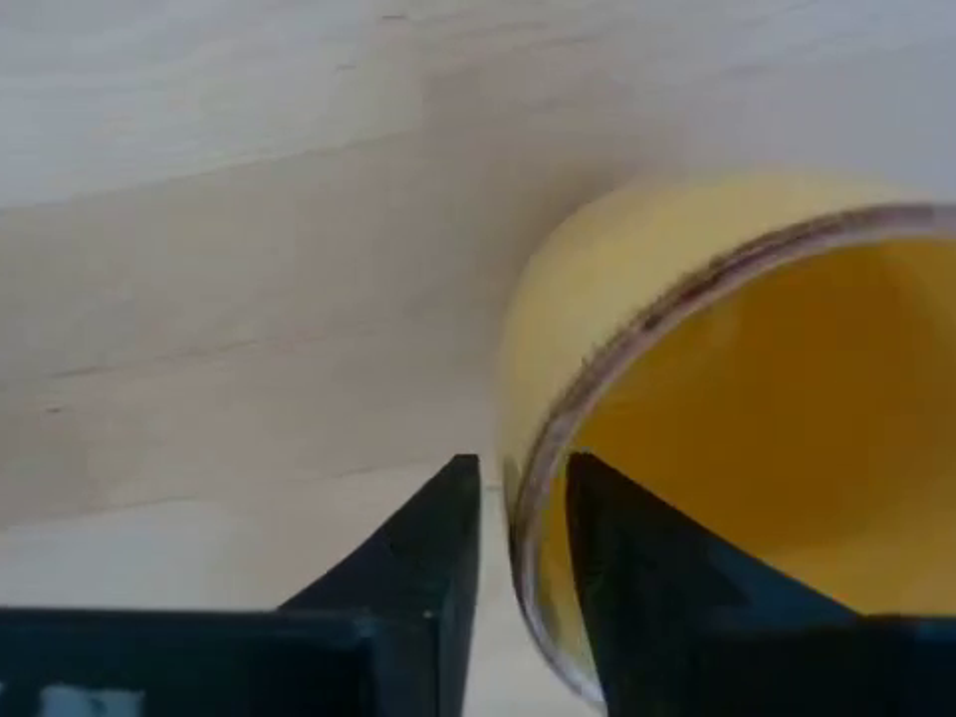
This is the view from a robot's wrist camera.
In the gripper's forward direction, the gap from the tips to the yellow mug seen at 801,339 measures 6.3 cm.
To line the gripper up with the yellow mug seen at 801,339, it needs to move 7.8 cm to the right.
